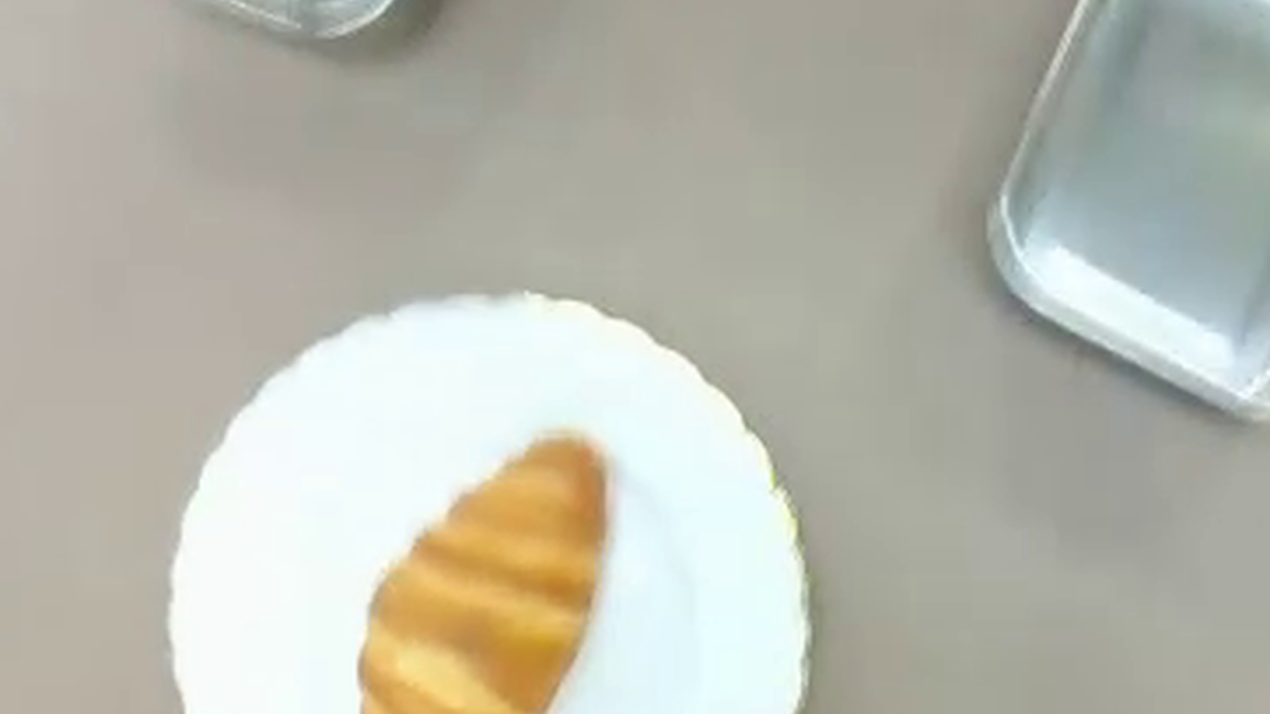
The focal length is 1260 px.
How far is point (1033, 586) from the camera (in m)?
0.412
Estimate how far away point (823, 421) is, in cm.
42.1
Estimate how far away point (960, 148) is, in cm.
41.7
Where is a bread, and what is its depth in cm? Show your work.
Position in the image: (477, 621)
Opposite edges: (401, 563), (556, 687)
Apparent span = sqrt((556 - 401)**2 + (687 - 563)**2) = 198 px
Physical span ~ 6.3 cm
Depth = focal length * physical span / apparent span = 1260 * 6.3 / 198 = 40.1 cm
